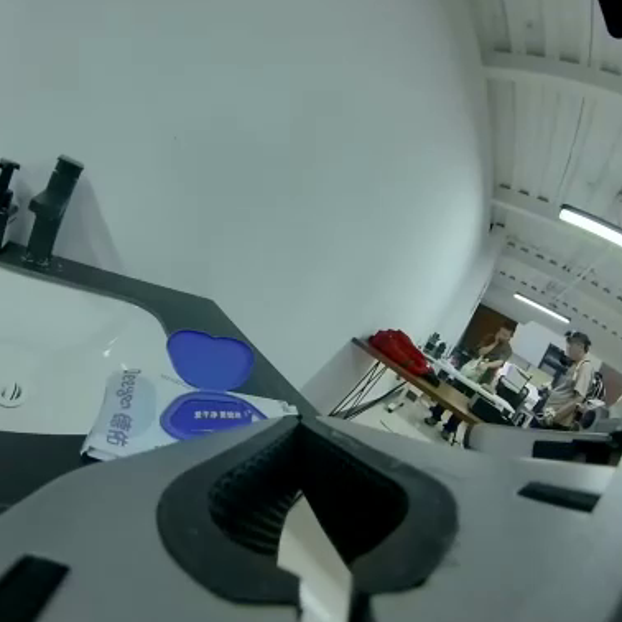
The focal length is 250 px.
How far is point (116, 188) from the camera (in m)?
0.394
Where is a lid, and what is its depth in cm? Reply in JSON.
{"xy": [208, 361], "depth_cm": 28.3}
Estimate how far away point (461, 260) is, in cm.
234.5
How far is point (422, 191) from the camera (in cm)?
118.2
